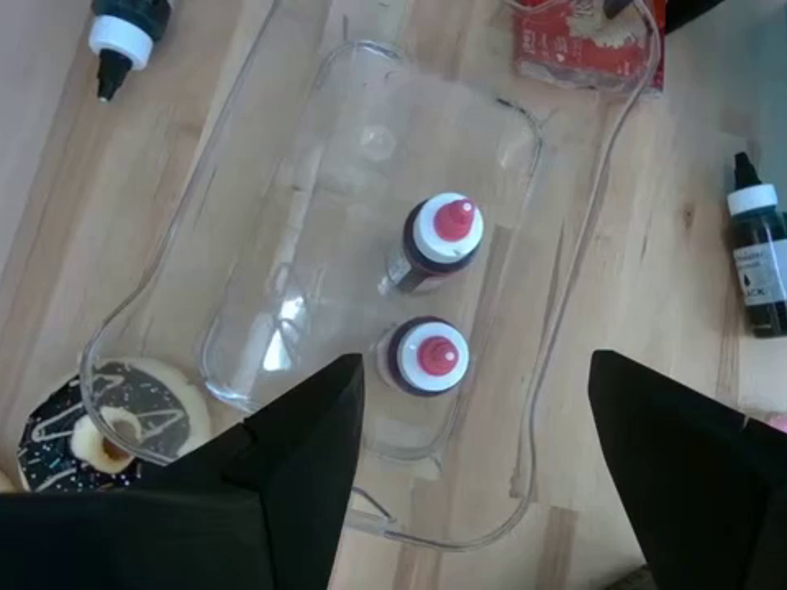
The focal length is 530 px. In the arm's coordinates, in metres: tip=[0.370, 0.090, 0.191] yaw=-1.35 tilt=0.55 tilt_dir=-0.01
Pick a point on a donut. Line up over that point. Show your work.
Donut: at (153, 407)
Where the gripper would land: (432, 382)
Gap right in the picture ≈ -0.126 m
Gap up in the picture ≈ -0.012 m
Picture right, in the arm's axes = (cos(yaw), sin(yaw)) = (cos(-1.35), sin(-1.35)) = (0.219, -0.976)
Picture up, in the arm's axes = (-sin(yaw), cos(yaw)) = (0.976, 0.219)
Move = gap right * picture right + gap up * picture up = -0.126 * (0.219, -0.976) + (-0.012) * (0.976, 0.219) = (-0.039, 0.120) m
Target = tip + move = (0.370, 0.090) + (-0.039, 0.120) = (0.331, 0.210) m
Distance to move = sqrt((-0.039)^2 + 0.120^2) = 0.126 m
Lined up before the move (within 0.02 m)? 0.126 >= 0.02, so no
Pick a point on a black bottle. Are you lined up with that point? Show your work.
Black bottle: at (779, 305)
Where the gripper would land: (432, 382)
Gap right in the picture ≈ 0.223 m
Gap up in the picture ≈ 0.045 m
Picture right, in the arm's axes = (cos(yaw), sin(yaw)) = (cos(-1.35), sin(-1.35)) = (0.219, -0.976)
Picture up, in the arm's axes = (-sin(yaw), cos(yaw)) = (0.976, 0.219)
Move = gap right * picture right + gap up * picture up = 0.223 * (0.219, -0.976) + 0.045 * (0.976, 0.219) = (0.093, -0.208) m
Target = tip + move = (0.370, 0.090) + (0.093, -0.208) = (0.463, -0.118) m
Distance to move = sqrt(0.093^2 + (-0.208)^2) = 0.228 m
Lined up (within 0.02 m)? 0.228 >= 0.02, so no
